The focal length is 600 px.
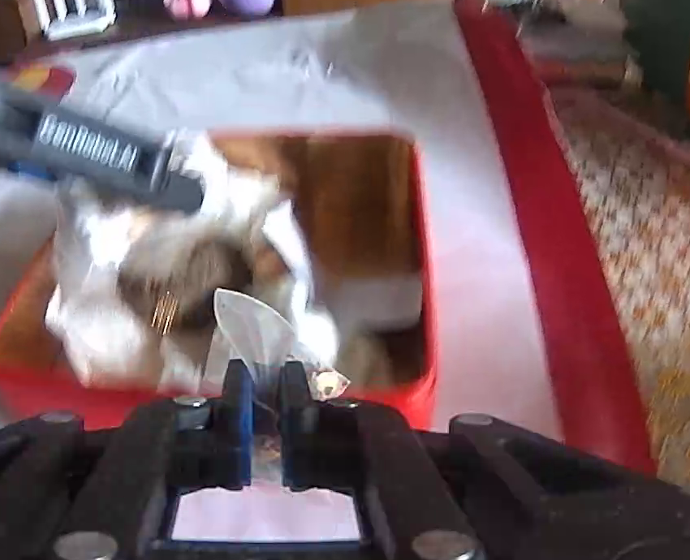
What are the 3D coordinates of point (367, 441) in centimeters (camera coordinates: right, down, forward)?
(0.4, 2.4, 8.6)

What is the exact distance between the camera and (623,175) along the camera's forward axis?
1.312 ft

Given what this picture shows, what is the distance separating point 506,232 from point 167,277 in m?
0.202

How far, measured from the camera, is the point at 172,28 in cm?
163.4

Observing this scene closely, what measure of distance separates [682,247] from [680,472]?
0.162 meters

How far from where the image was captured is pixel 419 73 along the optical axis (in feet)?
1.551

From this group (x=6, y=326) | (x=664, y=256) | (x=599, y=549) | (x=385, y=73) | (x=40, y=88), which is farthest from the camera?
(x=40, y=88)

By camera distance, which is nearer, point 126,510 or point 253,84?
point 126,510

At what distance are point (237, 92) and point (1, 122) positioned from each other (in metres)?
0.397

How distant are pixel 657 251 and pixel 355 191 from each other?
19.3 cm

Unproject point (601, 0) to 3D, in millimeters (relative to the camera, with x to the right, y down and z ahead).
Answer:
(235, -239, 460)

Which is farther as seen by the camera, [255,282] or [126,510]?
[255,282]

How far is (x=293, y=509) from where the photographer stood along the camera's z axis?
9.17 inches

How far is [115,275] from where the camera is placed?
0.246 metres

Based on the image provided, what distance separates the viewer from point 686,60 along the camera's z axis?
386mm

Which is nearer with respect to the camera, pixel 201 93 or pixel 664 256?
pixel 664 256

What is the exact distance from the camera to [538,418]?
25.6 cm

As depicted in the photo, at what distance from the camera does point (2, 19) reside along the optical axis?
5.187ft

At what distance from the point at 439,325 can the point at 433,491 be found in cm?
23.8

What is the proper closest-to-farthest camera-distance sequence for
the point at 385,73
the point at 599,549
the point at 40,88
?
the point at 599,549 → the point at 385,73 → the point at 40,88

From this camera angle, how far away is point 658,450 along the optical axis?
0.241 metres

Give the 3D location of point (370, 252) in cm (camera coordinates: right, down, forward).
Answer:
(1.5, -1.6, 34.8)

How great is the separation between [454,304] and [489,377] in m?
0.052
